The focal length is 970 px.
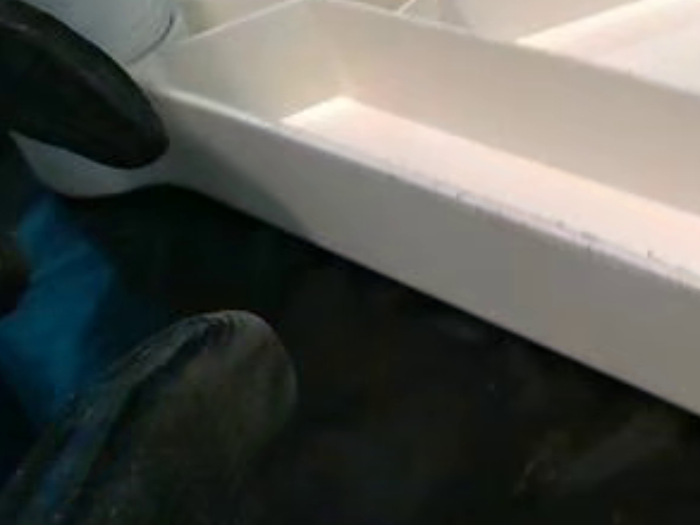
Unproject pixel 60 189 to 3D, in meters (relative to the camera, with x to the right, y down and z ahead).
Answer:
(-0.068, -0.018, 0.242)

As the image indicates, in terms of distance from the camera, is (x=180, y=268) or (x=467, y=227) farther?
(x=180, y=268)

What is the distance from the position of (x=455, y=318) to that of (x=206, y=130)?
6.7cm

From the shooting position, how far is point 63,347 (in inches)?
8.10

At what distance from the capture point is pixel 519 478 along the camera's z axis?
0.515ft

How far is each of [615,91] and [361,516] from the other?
0.297 ft

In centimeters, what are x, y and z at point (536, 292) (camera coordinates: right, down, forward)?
(3.0, 0.5, 15.3)

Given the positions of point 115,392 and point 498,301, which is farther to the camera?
point 498,301

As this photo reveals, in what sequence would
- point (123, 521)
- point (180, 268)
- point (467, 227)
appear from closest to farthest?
point (123, 521)
point (467, 227)
point (180, 268)

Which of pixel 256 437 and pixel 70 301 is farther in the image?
pixel 70 301

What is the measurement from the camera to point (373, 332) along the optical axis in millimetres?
187

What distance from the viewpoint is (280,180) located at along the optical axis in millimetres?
196

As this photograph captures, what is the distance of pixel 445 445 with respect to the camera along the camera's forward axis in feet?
0.543

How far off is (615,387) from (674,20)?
0.115 meters

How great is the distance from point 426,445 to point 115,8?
0.424 feet

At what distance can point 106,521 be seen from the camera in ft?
0.231

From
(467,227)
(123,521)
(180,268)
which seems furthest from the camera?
(180,268)

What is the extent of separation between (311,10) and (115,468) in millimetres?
178

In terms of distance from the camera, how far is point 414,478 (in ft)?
0.531

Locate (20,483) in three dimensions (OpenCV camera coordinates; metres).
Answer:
(-0.023, 0.016, 0.074)

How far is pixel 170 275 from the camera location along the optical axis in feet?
0.703

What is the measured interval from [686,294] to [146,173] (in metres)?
0.144

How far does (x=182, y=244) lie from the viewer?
0.222 m
